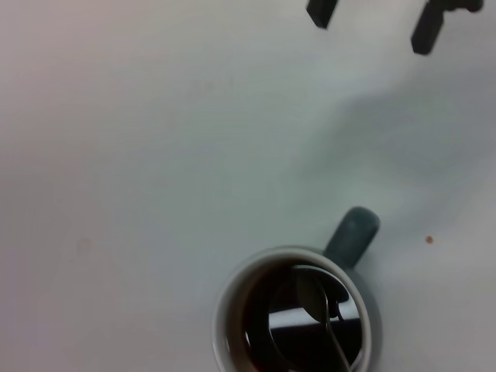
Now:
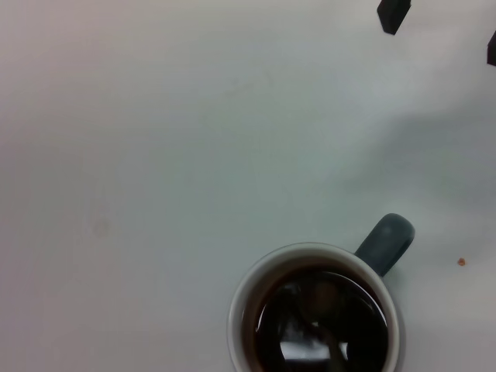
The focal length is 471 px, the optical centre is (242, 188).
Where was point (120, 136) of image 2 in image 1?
[90, 151]
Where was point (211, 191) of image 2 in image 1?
[186, 197]
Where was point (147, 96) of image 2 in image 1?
[111, 108]
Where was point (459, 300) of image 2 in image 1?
[429, 275]
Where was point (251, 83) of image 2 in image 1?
[212, 84]
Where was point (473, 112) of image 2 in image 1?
[427, 91]
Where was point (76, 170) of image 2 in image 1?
[51, 190]
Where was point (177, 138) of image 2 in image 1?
[146, 147]
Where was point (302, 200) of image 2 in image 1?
[274, 195]
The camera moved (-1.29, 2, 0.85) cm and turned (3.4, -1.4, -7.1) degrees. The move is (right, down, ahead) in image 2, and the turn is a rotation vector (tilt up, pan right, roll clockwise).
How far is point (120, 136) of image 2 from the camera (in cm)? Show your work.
Same point in image 1: (90, 151)
Lens distortion: small
Corrected for the turn = (90, 151) rotated by (-3.4, 1.4, 7.1) degrees = (107, 162)
Shift in y = 162 - 136 = 26 px
Pixels from centre = 162 - 188 = -26 px
Depth = (focal length · move down - pixels from centre · move ahead) / shift = (471 · 2 - (-26) · 0.85) / 26 = (942 - (-22.1)) / 26 = 964.1 / 26 = 37.1 cm
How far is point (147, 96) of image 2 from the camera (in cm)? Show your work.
Same point in image 1: (111, 108)
Lens distortion: small
Corrected for the turn = (111, 108) rotated by (-3.4, 1.4, 7.1) degrees = (133, 122)
Shift in y = 122 - 96 = 26 px
Pixels from centre = 122 - 188 = -66 px
Depth = (focal length · move down - pixels from centre · move ahead) / shift = (471 · 2 - (-66) · 0.85) / 26 = (942 - (-56.1)) / 26 = 998.1 / 26 = 38.4 cm
